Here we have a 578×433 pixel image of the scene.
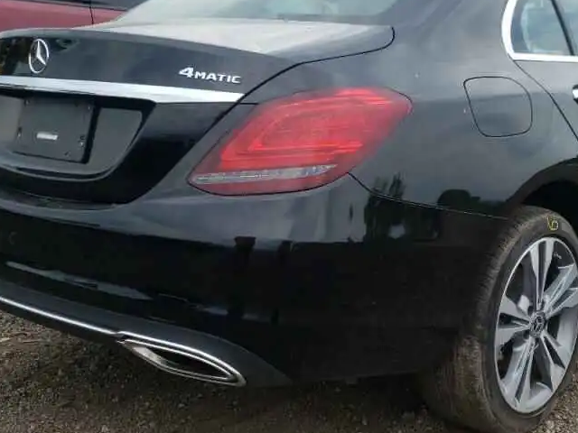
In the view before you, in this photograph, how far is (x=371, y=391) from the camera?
3.02m

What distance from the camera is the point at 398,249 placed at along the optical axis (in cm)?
224

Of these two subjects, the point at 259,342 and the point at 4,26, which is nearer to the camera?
the point at 259,342

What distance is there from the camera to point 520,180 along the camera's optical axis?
2.52 m

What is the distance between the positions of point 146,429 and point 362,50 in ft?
4.26

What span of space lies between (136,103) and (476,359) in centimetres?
113

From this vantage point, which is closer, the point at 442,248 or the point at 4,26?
the point at 442,248

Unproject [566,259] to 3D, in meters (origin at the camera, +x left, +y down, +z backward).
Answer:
(-0.86, 0.13, -2.81)

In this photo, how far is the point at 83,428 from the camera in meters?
2.80

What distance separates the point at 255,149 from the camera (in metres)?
2.14

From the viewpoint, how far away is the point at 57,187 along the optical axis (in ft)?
7.83

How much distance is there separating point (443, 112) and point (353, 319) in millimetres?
589

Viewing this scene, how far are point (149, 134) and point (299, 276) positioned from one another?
19.6 inches

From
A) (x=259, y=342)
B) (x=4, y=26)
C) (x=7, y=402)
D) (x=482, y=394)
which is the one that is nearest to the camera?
(x=259, y=342)

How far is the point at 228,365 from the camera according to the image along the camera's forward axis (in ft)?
7.06

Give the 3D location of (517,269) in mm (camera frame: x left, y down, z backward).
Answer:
(-666, 153, -2642)

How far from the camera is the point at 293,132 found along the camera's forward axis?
7.04ft

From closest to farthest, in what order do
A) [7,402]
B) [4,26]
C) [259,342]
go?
[259,342] < [7,402] < [4,26]

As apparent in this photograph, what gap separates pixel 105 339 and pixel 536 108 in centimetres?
137

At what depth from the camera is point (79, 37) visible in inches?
96.2

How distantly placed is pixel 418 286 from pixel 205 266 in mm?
551

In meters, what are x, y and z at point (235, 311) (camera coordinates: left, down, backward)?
(0.12, 0.22, -2.14)
